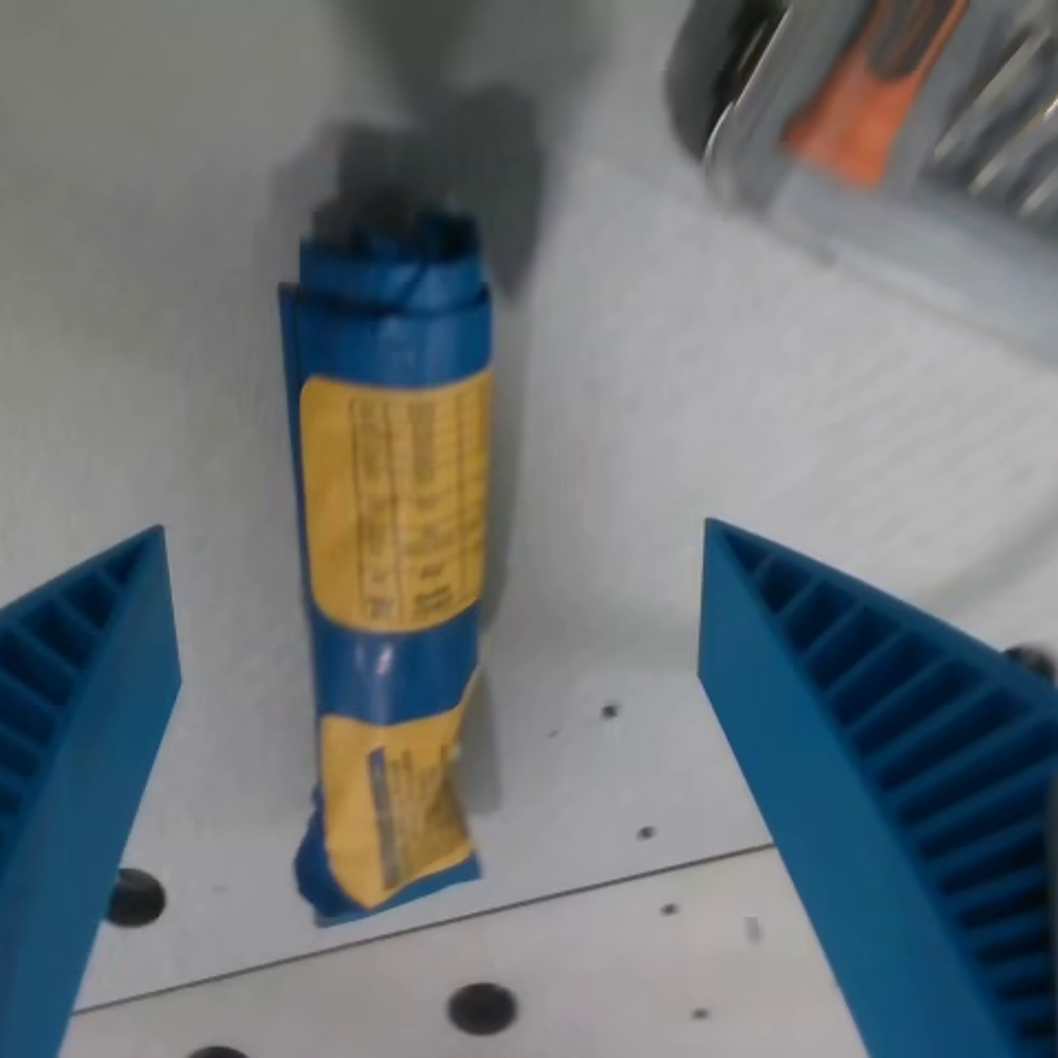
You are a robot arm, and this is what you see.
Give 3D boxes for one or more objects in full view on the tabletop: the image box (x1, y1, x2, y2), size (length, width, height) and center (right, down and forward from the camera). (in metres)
1. blue yellow rolled packet: [280, 214, 492, 924]; [0.145, 0.036, 0.034]; [-0.028, 0.011, 0.263] m

